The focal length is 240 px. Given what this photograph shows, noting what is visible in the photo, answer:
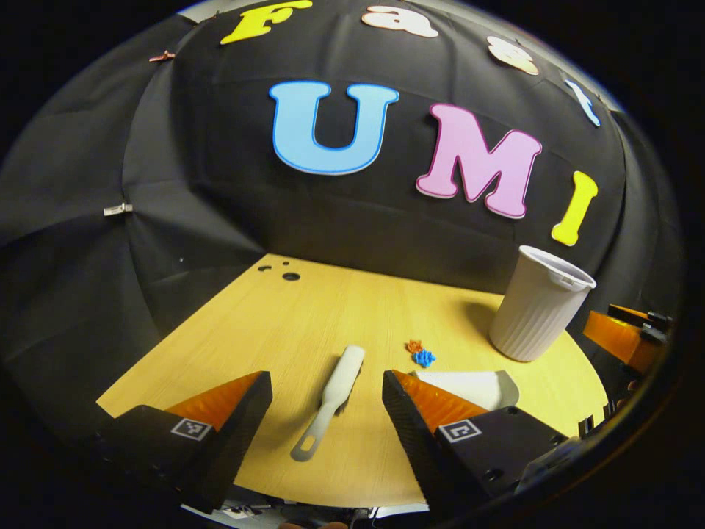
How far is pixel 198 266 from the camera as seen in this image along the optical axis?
0.65m

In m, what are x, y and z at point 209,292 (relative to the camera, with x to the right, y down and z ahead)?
(-0.479, 0.105, 0.682)

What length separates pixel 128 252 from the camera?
0.45 meters

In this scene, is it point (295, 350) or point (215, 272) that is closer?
point (295, 350)

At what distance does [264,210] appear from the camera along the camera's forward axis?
622 mm

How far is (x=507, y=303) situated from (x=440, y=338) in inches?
7.41

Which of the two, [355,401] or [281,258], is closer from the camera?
[355,401]

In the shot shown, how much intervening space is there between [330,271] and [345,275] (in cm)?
5.2

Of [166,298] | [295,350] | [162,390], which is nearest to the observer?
[162,390]

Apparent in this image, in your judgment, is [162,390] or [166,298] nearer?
[162,390]

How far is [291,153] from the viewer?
20.16 inches

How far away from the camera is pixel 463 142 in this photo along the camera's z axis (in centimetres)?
46.3

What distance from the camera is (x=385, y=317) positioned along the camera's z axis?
544mm

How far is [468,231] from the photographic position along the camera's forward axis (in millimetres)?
604

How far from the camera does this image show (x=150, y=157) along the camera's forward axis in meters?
0.42

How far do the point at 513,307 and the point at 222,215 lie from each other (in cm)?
83.7

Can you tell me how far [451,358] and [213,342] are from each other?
479mm

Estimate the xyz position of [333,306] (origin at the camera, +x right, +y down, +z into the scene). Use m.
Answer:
(-0.043, 0.114, 0.549)

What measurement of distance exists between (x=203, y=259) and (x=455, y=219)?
78.2 centimetres

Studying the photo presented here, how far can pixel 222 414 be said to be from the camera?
0.243ft

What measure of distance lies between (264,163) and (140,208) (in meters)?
0.40

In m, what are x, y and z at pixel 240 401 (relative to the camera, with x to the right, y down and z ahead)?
(-0.054, 0.079, 0.090)

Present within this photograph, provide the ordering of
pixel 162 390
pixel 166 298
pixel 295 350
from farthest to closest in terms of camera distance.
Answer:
pixel 166 298 > pixel 295 350 > pixel 162 390
